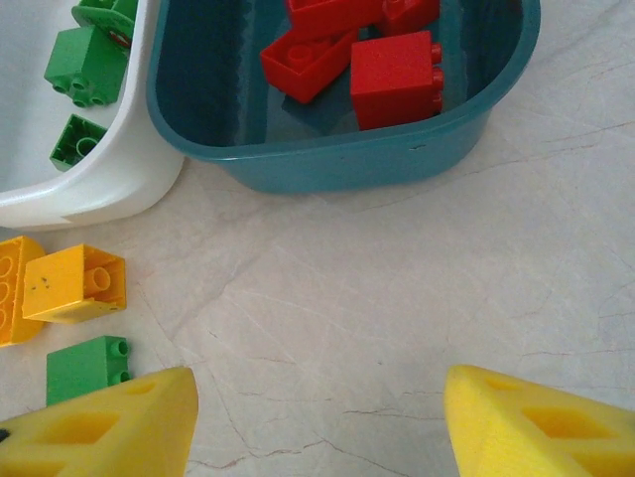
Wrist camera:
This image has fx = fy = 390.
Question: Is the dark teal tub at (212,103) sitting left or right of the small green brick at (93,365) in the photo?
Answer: Right.

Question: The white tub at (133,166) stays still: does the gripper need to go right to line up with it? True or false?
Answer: False.

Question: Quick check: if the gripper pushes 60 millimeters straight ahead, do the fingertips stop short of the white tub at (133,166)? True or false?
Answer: True.

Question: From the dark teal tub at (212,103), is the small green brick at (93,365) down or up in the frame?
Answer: Down.

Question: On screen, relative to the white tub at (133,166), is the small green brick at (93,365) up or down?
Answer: Down.

